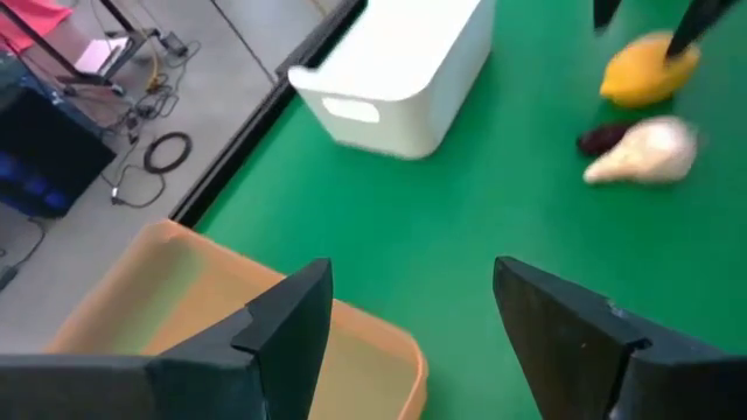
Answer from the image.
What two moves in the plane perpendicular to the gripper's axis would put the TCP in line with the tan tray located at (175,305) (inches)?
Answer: You'd move 7.4 inches to the left and 5.3 inches down.
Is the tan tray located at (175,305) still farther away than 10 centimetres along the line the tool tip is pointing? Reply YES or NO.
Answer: YES
